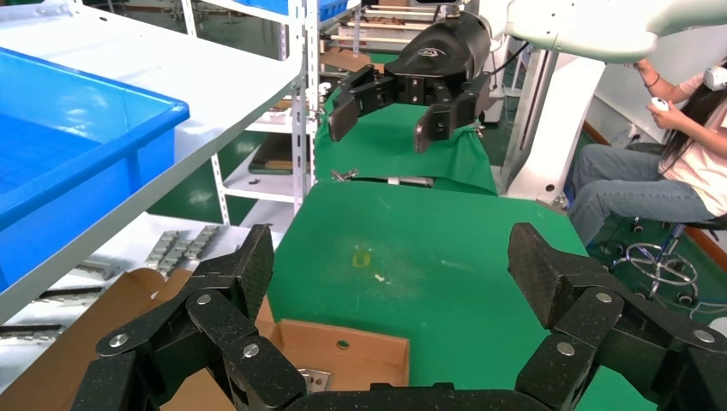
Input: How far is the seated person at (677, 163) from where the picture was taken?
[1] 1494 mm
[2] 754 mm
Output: 1
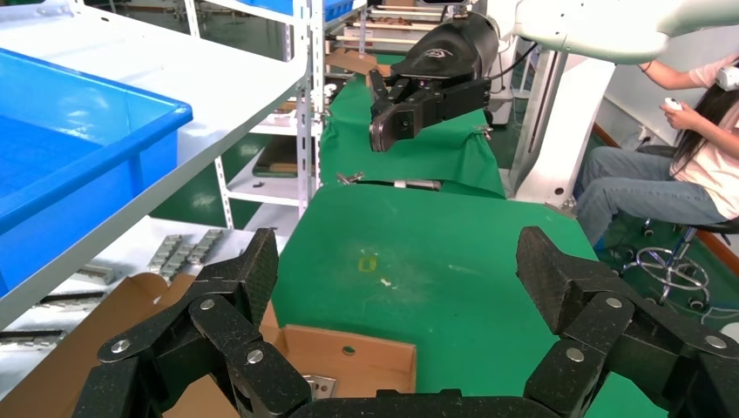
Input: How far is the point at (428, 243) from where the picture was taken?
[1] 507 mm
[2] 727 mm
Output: 2
